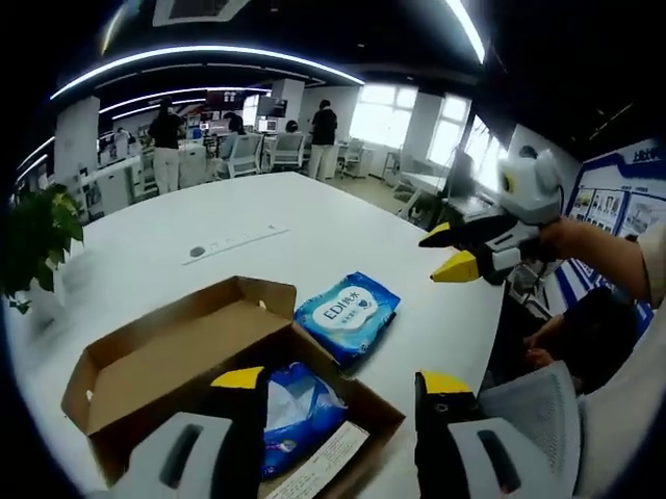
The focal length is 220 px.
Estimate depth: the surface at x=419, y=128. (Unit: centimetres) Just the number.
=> 356.2
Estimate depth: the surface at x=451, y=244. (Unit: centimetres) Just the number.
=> 25.2
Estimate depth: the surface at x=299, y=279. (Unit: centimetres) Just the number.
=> 42.2
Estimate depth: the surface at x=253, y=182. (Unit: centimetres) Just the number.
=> 88.1
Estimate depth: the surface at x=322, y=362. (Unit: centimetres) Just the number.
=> 20.9
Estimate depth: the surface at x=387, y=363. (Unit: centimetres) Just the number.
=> 30.6
